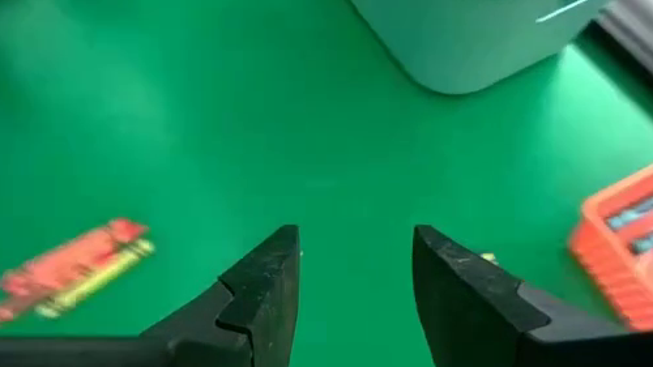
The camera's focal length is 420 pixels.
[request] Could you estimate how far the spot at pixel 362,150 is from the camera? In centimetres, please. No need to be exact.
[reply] 32 centimeters
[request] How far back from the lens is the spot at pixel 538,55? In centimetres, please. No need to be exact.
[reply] 32 centimeters
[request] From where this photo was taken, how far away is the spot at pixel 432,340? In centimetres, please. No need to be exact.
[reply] 9 centimeters
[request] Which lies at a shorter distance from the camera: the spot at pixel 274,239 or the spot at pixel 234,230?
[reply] the spot at pixel 274,239
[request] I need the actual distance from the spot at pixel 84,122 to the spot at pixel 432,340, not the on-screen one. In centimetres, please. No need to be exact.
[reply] 34 centimeters
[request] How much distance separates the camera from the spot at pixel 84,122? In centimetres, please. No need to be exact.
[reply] 34 centimeters
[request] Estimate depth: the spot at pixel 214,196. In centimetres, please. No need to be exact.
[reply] 31 centimeters
